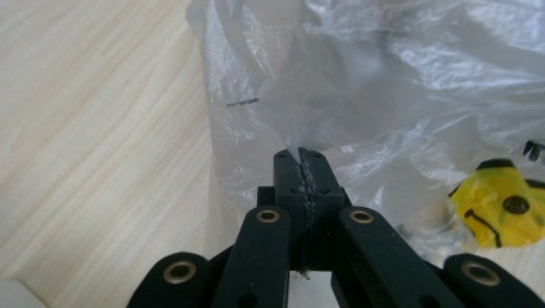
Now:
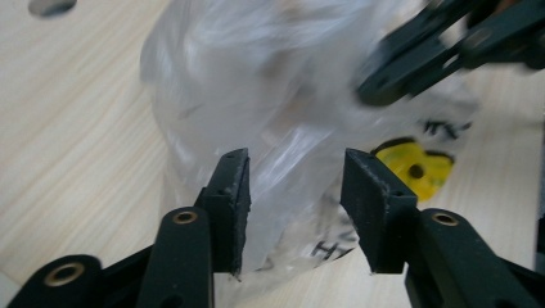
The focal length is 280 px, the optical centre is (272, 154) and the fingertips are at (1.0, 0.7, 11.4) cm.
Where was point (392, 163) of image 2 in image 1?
[479, 190]
